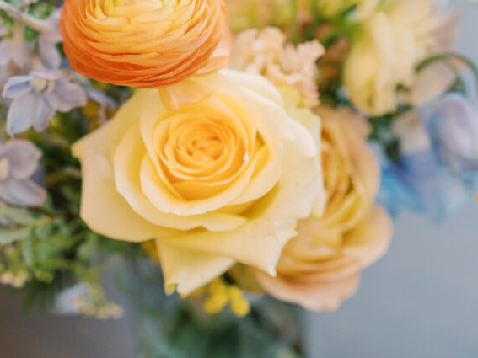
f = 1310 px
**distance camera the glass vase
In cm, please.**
approximately 63.9 cm

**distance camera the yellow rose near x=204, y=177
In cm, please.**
approximately 46.0 cm

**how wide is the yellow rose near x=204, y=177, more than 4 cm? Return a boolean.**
true

